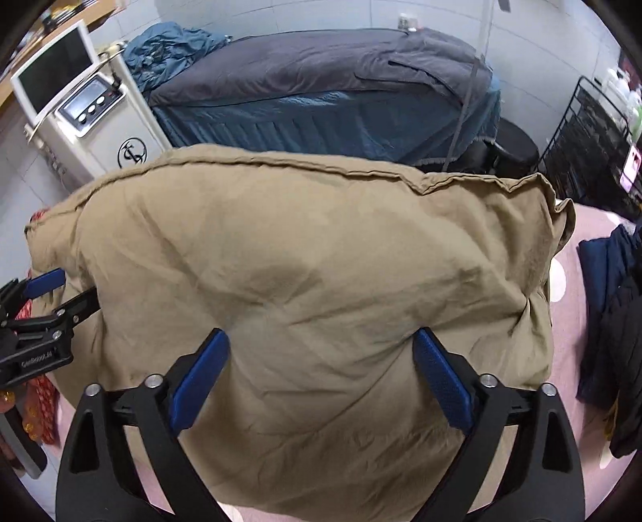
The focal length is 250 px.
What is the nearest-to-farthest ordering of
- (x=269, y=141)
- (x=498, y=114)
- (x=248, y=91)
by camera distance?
(x=498, y=114)
(x=248, y=91)
(x=269, y=141)

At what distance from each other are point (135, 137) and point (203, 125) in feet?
1.413

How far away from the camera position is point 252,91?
73.8 cm

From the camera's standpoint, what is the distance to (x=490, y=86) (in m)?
0.450

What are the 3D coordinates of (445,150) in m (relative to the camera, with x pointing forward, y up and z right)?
(0.697, 0.367, 0.424)

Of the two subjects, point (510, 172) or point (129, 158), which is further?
point (510, 172)

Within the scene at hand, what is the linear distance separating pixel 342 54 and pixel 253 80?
0.333 m

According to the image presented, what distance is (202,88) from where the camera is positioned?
30.97 inches

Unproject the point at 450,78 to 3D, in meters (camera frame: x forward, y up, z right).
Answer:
(0.449, 0.473, 0.342)

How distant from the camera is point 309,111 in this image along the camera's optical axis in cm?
74.0

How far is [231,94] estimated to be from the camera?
776 mm

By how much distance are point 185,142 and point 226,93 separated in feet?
1.793

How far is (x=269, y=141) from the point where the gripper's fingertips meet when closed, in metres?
1.016

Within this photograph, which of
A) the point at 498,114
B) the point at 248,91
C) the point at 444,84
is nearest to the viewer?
the point at 444,84

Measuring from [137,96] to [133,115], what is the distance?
0.072 m

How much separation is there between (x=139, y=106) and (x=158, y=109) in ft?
1.611

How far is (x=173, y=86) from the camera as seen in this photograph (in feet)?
2.724

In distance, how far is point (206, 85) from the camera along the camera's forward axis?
770mm

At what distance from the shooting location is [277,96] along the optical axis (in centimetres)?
72.8

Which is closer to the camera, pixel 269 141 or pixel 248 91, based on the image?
pixel 248 91

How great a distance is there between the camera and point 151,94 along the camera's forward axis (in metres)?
0.863

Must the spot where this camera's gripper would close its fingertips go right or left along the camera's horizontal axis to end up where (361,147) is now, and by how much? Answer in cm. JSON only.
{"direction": "right", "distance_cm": 14.6}

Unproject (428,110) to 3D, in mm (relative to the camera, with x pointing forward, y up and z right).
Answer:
(563, 426, 310)

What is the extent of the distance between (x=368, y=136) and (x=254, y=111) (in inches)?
18.23

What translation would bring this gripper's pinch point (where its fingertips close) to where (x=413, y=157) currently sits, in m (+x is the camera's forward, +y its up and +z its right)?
(0.641, 0.394, 0.327)
